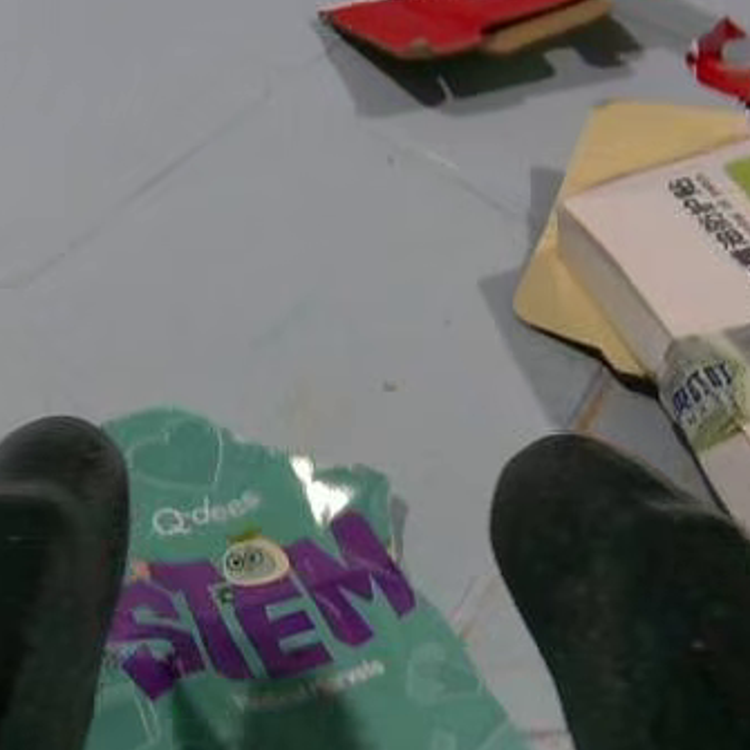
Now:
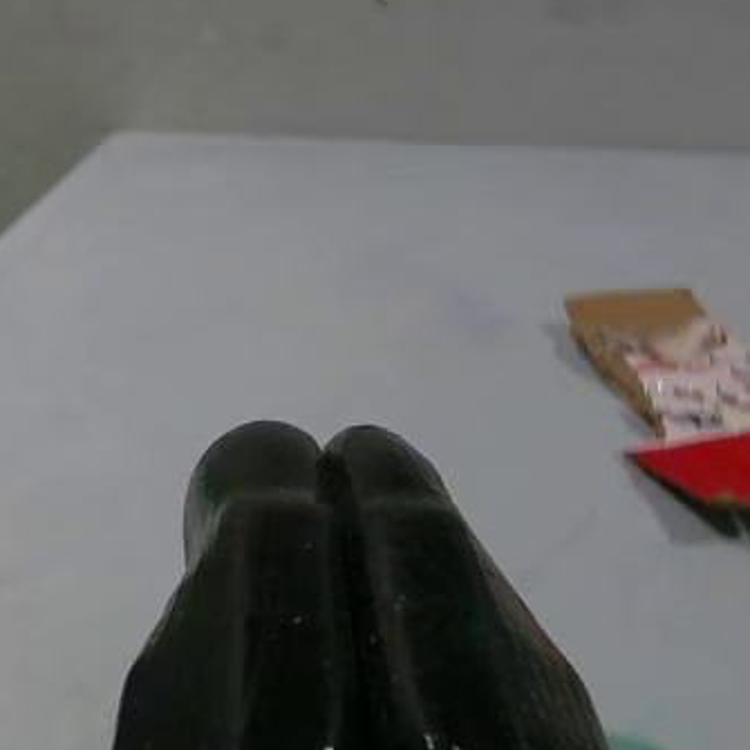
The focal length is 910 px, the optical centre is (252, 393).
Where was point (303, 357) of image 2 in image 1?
out of view
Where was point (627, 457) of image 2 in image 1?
[323, 20]
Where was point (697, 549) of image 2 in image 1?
[389, 120]
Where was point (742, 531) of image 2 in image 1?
[447, 96]
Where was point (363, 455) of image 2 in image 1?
on the gripper
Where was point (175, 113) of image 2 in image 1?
out of view
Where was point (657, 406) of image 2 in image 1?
out of view
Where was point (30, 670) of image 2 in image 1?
out of view
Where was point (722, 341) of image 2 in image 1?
out of view
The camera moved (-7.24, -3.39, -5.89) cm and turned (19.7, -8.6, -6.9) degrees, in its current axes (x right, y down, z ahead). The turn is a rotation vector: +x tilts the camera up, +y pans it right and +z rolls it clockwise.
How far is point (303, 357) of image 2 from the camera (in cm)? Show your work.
Same point in image 1: out of view, so can't triangulate
Estimated depth ≈ 42.6 cm
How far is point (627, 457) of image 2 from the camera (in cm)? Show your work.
Same point in image 1: (323, 20)
Lens distortion: small
Without the rotation = (323, 20) rotated by (-19.7, 8.6, 6.9) degrees = (478, 365)
Parallax in x = 478 − 627 = -149 px
Pixels from centre = 478 − 252 = 226 px
Depth = (focal length × move right − pixels from centre × move ahead) / parallax = (910 × (-7.24) − 226 × (-5.89)) / (-149) = (-6588.4 − (-1331.14)) / (-149) = -5257.26 / (-149) = 35.3 cm
